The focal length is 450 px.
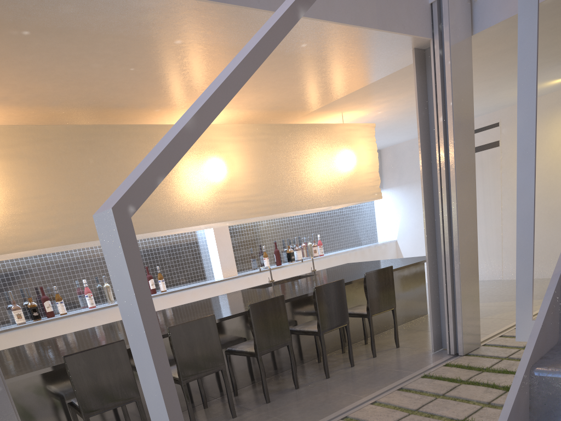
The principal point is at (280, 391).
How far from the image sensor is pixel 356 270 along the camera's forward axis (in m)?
2.70

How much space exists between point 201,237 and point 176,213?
1.37 m

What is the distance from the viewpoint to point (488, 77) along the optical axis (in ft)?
7.72

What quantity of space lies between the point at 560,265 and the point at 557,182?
10.6 ft

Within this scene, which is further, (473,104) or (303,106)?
(303,106)

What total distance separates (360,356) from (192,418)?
39.9 inches

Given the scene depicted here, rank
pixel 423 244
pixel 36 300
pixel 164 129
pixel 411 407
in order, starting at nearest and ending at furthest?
pixel 411 407, pixel 164 129, pixel 36 300, pixel 423 244

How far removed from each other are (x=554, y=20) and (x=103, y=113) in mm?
1790

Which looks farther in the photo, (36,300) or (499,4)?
(36,300)

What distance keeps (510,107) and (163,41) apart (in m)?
2.95

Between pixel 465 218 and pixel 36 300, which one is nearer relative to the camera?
pixel 465 218

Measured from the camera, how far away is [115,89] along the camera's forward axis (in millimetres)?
1608

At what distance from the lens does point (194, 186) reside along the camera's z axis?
2.03 m

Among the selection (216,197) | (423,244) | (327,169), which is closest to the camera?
(216,197)

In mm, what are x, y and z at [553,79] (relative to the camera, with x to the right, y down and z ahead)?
(1615, -1844, 2665)

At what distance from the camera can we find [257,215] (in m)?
2.26

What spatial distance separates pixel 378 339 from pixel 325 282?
0.46 metres

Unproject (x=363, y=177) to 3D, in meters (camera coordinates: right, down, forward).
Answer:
(0.49, -1.26, 2.66)

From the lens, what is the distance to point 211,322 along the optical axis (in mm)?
1650

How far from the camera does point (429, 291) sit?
2035mm

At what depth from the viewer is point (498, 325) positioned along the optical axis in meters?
2.40

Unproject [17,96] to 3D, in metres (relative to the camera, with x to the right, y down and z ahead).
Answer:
(-0.88, -0.99, 1.51)

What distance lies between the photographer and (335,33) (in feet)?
4.83
